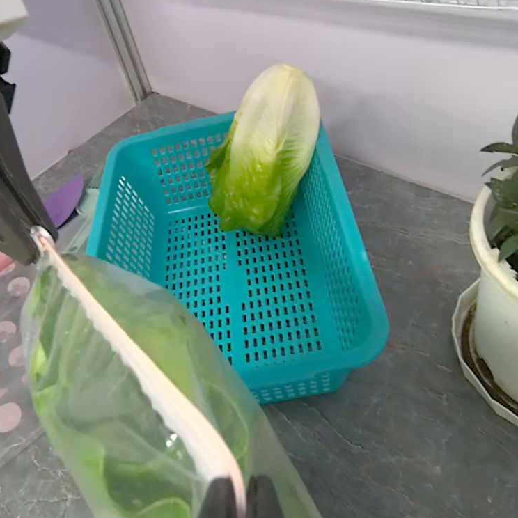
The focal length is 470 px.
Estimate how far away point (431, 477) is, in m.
0.372
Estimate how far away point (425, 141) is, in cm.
56.3
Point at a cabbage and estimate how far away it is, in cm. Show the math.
Position in the image: (260, 162)
Edges: (228, 135), (307, 169)
Size in pixels = √((307 - 228)² + (169 - 135)²) = 86 px
Actual size ≈ 9.5 cm
Distance = focal length · actual size / size in pixels = 470 · 9.5 / 86 = 51.9 cm
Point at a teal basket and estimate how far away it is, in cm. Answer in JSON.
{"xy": [283, 299], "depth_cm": 51.7}
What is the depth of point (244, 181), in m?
0.519
